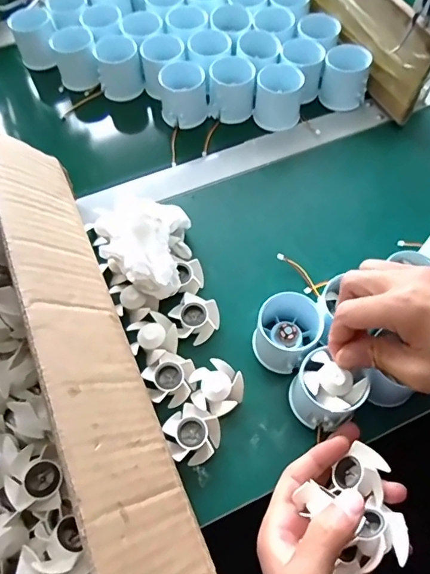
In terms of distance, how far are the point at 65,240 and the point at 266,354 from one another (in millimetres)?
190

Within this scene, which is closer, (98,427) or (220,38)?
(98,427)

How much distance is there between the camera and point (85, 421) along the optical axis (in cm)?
25.9

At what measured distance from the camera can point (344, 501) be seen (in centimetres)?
26.8

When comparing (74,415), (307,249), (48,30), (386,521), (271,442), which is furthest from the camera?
(48,30)

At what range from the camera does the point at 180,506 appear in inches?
10.83

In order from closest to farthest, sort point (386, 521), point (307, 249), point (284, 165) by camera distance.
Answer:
point (386, 521), point (307, 249), point (284, 165)

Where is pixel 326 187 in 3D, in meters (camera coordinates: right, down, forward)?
(0.124, -0.110, 0.486)

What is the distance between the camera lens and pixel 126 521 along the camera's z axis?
0.240m

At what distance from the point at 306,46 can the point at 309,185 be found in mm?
179

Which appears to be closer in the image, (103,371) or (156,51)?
(103,371)

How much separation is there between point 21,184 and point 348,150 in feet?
1.164

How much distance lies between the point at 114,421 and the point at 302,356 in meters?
0.154

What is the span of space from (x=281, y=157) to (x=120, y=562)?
0.420m

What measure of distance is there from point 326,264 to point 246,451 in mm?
192

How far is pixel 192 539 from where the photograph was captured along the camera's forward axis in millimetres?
266

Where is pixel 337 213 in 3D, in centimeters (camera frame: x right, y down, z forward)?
(13.1, -7.9, 46.8)

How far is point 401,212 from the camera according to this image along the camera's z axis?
0.464 metres

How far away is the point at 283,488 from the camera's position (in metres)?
0.311

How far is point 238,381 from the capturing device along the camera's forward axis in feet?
1.195

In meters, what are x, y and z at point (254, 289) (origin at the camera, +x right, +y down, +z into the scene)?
(0.038, 0.003, 0.424)

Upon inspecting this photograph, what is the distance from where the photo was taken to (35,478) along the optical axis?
31.2cm

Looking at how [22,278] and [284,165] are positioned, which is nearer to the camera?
[22,278]
